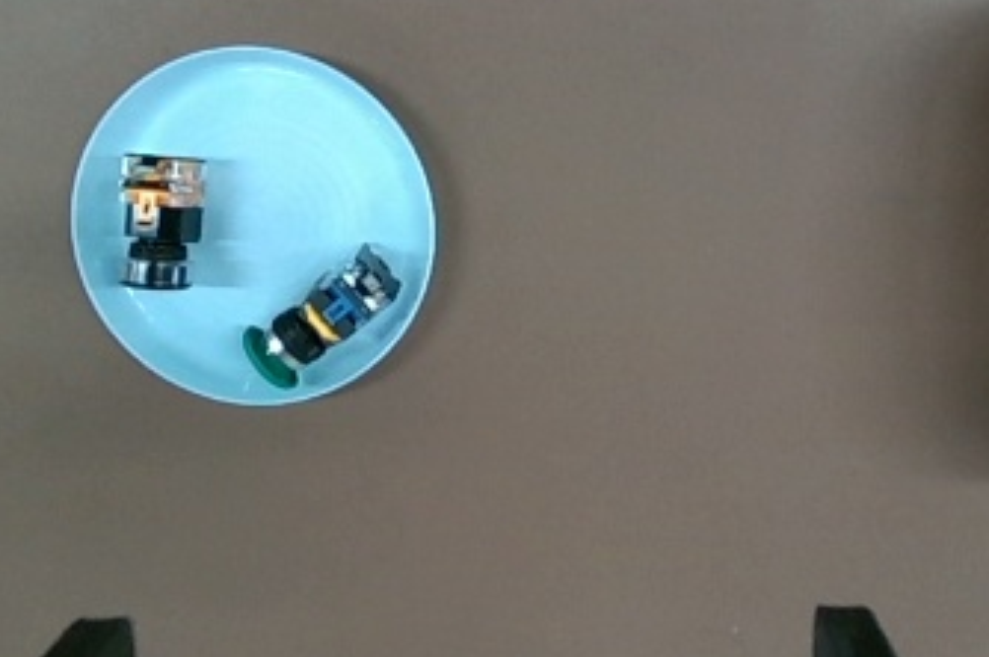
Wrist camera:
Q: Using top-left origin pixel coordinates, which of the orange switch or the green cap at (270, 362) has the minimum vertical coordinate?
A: the orange switch
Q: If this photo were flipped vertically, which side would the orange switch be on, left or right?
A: left
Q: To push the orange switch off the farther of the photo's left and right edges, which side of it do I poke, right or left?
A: left
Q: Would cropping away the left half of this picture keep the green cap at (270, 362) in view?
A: no
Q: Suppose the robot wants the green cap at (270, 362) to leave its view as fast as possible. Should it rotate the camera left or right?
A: right
